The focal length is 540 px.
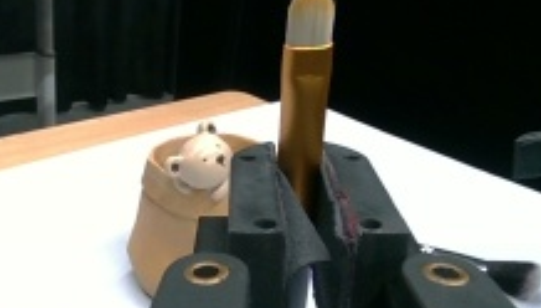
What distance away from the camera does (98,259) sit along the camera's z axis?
0.32 m

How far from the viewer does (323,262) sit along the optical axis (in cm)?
8.7

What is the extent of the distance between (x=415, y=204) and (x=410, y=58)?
3.046 feet

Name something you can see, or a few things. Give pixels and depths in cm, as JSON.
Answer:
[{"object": "gold-handled brush", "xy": [306, 100], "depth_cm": 10.0}]

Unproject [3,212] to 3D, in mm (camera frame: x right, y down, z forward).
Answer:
(-179, 39, 350)

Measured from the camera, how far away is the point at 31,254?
0.32 meters

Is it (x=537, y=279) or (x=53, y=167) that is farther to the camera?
(x=53, y=167)

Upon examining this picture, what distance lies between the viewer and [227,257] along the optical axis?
7.5cm

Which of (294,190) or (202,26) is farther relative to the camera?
(202,26)

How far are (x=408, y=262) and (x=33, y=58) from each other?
1834 millimetres

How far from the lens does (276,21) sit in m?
1.61

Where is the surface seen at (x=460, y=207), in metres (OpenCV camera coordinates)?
(0.161, 0.046, 0.468)

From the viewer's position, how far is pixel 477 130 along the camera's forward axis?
1233mm

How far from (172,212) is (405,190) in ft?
0.88

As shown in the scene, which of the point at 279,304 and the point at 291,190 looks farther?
the point at 291,190

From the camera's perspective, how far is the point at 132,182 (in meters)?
0.41

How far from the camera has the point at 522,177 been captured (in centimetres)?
30.2
